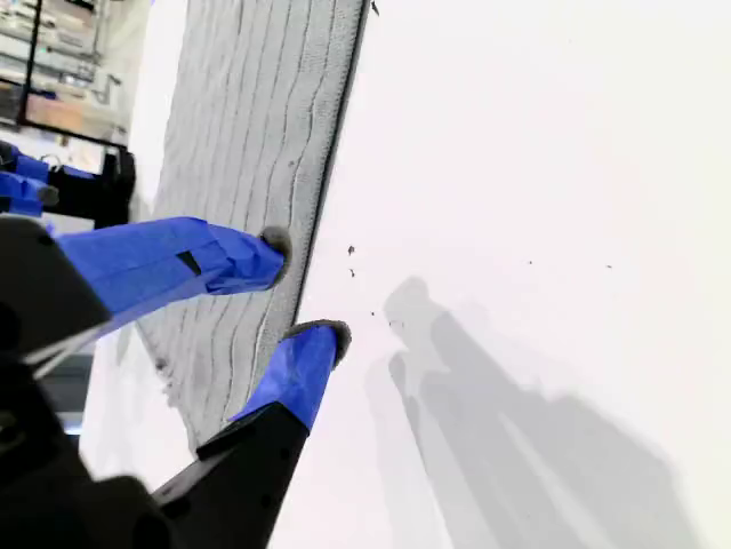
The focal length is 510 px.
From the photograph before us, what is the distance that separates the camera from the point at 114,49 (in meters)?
2.22

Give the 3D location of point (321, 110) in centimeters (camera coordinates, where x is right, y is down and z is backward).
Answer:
(-1.9, -6.4, -20.4)

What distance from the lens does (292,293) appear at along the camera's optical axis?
208 mm

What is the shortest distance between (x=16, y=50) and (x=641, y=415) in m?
2.81

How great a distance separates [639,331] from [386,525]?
0.09 metres

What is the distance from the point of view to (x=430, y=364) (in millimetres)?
137

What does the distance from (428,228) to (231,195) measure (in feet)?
0.55

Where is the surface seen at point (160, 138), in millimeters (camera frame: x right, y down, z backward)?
(-183, -118, -454)

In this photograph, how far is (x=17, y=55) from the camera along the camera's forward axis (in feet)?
7.27

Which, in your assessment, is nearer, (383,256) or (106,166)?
(383,256)

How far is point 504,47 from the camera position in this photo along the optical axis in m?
0.13

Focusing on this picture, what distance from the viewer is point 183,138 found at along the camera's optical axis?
38.6 cm

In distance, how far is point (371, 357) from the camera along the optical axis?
159mm

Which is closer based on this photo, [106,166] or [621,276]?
[621,276]

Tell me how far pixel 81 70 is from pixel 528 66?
106.77 inches

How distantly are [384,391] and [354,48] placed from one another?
12.3 centimetres

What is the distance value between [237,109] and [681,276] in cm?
25.4

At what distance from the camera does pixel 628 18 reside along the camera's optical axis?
101mm

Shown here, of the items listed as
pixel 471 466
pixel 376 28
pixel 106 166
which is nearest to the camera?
pixel 471 466

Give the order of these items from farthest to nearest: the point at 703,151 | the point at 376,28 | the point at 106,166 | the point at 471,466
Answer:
1. the point at 106,166
2. the point at 376,28
3. the point at 471,466
4. the point at 703,151

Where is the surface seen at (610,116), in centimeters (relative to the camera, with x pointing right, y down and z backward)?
(4.7, -3.1, -10.2)

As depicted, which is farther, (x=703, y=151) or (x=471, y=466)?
(x=471, y=466)

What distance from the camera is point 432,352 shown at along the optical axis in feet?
0.45
